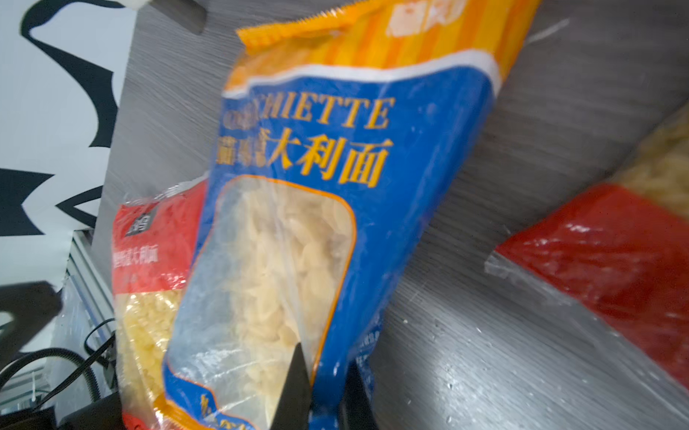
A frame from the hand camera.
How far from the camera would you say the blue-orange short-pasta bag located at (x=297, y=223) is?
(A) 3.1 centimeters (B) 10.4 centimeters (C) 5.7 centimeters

(B) 10.4 centimeters

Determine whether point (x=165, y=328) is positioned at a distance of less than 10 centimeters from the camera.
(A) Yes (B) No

(B) No

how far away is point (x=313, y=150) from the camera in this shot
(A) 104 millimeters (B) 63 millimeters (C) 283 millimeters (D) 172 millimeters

(A) 104 millimeters

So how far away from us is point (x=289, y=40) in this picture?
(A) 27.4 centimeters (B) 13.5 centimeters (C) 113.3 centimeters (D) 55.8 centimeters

(B) 13.5 centimeters

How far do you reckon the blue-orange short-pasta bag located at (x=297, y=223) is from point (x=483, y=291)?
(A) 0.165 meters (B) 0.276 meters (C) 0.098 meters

(C) 0.098 meters

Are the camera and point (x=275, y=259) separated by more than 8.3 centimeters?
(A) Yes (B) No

(A) Yes

